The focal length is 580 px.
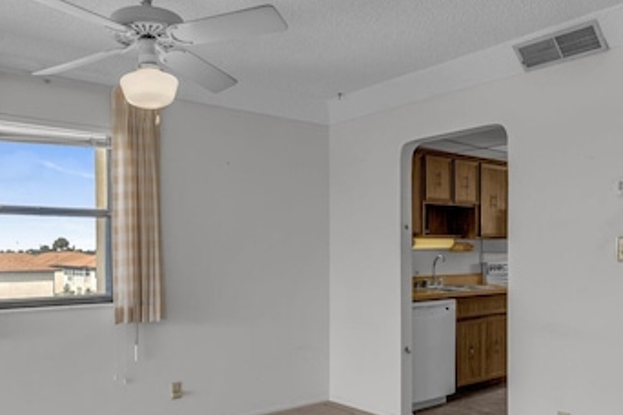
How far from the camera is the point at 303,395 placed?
15.3 feet

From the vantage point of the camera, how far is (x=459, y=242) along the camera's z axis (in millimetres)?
6184

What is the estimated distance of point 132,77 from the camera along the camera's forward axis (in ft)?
7.71

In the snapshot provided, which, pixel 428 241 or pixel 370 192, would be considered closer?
pixel 370 192

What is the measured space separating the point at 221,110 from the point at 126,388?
2113 millimetres

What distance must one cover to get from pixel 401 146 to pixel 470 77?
2.30 feet

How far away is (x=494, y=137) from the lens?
5413 mm

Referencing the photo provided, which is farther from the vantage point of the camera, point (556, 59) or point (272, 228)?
point (272, 228)

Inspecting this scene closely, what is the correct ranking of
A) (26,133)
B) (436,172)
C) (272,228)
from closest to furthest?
(26,133) → (272,228) → (436,172)

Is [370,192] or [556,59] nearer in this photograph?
[556,59]

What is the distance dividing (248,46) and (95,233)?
1.58 meters

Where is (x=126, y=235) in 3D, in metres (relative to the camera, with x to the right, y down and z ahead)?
(-1.20, 0.19, 3.64)

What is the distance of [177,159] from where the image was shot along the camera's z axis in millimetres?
4042

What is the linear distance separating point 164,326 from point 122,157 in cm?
119

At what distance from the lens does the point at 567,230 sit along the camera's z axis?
137 inches

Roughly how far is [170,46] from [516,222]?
234cm

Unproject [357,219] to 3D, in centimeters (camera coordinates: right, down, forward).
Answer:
(36, 11, 472)

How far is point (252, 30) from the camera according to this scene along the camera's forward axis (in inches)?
93.9

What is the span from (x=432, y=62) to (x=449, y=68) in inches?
4.5

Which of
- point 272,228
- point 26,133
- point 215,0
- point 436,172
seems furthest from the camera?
point 436,172

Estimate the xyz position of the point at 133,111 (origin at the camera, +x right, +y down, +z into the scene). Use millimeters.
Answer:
(-1178, -622, 3782)

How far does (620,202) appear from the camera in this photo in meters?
3.26

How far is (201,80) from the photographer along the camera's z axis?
9.62ft
